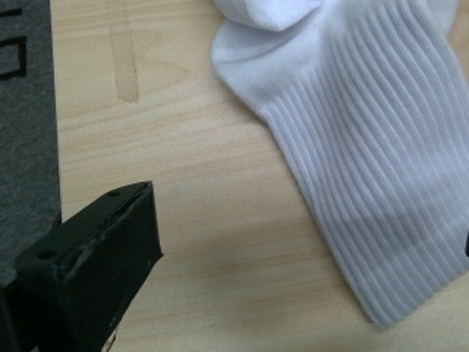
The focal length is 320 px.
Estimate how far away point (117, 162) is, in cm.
13.4
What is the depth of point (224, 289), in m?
0.124
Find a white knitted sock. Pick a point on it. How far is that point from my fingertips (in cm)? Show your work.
Where the fingertips would meet: at (310, 197), depth ≈ 11.4 cm
White knitted sock: at (351, 81), depth ≈ 11.2 cm
Forward = object depth − fingertip depth = 11.2 − 11.4 = -0.2 cm
Right of the fingertips ≈ 1.4 cm
Down from the fingertips ≈ -4.1 cm
Distance = √(forward² + right² + down²) = √((-0.2)² + 1.4² + (-4.1)²) = 4.3 cm
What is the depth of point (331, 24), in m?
0.126
